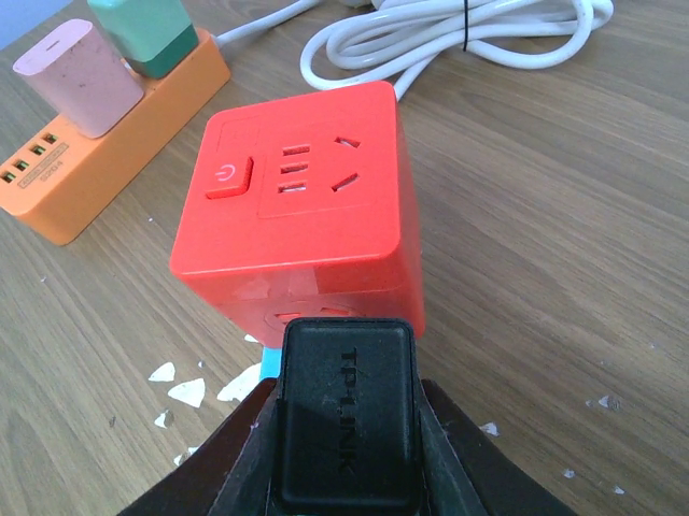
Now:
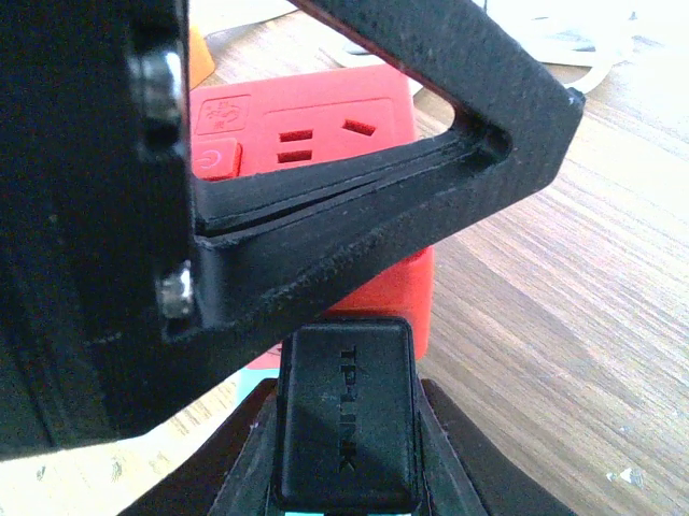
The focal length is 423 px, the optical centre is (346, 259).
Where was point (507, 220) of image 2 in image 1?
[497, 187]
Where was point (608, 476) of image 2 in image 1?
[587, 403]
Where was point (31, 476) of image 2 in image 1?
[106, 423]
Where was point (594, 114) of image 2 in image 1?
[582, 79]
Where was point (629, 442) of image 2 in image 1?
[607, 373]
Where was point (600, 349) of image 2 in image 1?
[582, 295]
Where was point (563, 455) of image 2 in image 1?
[547, 387]
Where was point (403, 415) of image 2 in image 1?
moved
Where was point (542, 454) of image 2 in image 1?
[527, 387]
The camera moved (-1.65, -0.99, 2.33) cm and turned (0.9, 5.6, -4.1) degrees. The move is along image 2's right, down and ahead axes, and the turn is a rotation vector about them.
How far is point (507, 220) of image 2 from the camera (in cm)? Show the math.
Same point in image 1: (497, 187)
Lens distortion: small
With the camera's turn undone = (497, 187) rotated by (-0.9, -5.6, 4.1) degrees = (456, 205)
Parallax in x = 456 − 507 = -51 px
Pixels from centre = 456 − 346 = 110 px
Depth = (focal length × move right − pixels from centre × move ahead) / parallax = (423 × (-1.65) − 110 × 2.33) / (-51) = (-697.95 − 256.3) / (-51) = -954.25 / (-51) = 18.7 cm
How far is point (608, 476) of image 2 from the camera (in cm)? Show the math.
Same point in image 1: (587, 403)
Lens distortion: small
With the camera's turn undone = (587, 403) rotated by (-0.9, -5.6, 4.1) degrees = (526, 418)
Parallax in x = 526 − 608 = -82 px
Pixels from centre = 526 − 346 = 180 px
Depth = (focal length × move right − pixels from centre × move ahead) / parallax = (423 × (-1.65) − 180 × 2.33) / (-82) = (-697.95 − 419.4) / (-82) = -1117.35 / (-82) = 13.6 cm
